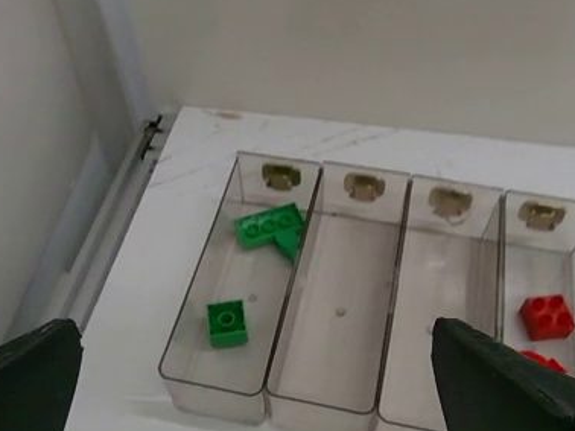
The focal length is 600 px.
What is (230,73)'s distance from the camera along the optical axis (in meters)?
0.651

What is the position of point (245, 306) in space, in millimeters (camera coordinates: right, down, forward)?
(-37, 80, 518)

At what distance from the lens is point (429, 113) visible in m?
0.640

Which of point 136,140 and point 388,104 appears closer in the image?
point 388,104

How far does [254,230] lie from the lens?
1.833 feet

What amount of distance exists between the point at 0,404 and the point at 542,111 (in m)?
0.608

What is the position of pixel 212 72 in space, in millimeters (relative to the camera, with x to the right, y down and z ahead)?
(-81, -153, 653)

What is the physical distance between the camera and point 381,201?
1.835 feet

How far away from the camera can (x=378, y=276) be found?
21.14 inches

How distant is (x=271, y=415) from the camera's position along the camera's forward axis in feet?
1.435

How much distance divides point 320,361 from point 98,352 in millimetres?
188

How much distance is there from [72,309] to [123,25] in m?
0.329

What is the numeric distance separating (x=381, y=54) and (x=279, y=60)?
10.4 cm

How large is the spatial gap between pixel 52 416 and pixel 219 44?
1.780 feet

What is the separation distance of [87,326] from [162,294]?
0.229ft

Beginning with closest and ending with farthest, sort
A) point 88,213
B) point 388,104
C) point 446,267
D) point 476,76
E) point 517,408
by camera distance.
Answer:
point 517,408 → point 446,267 → point 476,76 → point 388,104 → point 88,213

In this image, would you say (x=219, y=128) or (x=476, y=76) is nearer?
(x=476, y=76)

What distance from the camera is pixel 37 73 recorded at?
601 mm

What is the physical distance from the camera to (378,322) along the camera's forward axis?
50.6 cm

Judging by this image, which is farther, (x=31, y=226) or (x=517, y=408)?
(x=31, y=226)

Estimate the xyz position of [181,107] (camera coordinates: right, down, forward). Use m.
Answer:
(-0.123, -0.124, 0.699)

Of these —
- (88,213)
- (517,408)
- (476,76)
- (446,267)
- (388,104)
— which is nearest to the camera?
(517,408)

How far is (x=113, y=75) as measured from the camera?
2.391 feet
